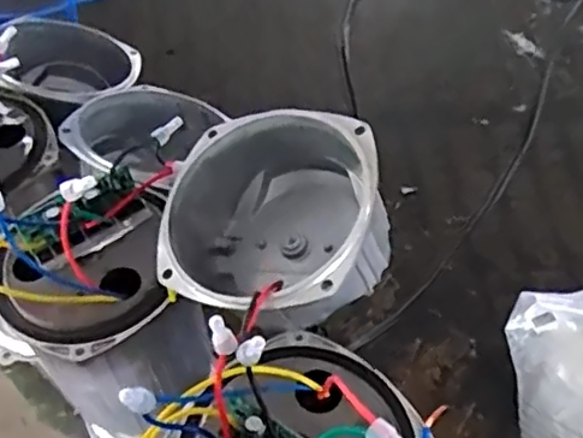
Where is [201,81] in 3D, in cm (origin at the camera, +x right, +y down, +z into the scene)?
(-13.3, -20.3, 101.9)

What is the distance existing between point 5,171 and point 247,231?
0.195 meters

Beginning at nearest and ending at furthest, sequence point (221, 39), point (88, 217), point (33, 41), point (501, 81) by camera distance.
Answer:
point (88, 217) → point (33, 41) → point (501, 81) → point (221, 39)

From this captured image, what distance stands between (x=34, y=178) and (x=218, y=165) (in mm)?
163

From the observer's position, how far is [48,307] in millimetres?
427

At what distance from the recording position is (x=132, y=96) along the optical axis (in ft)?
1.997

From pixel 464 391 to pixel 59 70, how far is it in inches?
19.65

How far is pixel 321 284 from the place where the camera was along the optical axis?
1.219 ft

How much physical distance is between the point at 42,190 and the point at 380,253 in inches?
10.86

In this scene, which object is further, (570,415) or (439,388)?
(439,388)

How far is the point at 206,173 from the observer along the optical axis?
454 millimetres

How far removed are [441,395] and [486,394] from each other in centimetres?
4.2

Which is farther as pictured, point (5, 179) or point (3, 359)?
point (3, 359)

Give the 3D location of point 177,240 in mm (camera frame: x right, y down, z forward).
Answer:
(-71, 13, 431)

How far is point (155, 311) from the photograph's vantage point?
1.435ft

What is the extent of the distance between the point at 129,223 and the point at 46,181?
10.1cm

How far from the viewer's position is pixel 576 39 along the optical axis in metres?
0.911

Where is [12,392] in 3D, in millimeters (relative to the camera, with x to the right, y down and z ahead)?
(-631, 393, 1566)

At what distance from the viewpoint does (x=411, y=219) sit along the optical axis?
0.768 meters

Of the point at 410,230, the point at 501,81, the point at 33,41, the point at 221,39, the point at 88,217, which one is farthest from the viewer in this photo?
the point at 221,39

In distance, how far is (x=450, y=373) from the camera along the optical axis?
2.117ft

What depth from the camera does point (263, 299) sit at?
373 millimetres

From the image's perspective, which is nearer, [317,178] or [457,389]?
[317,178]
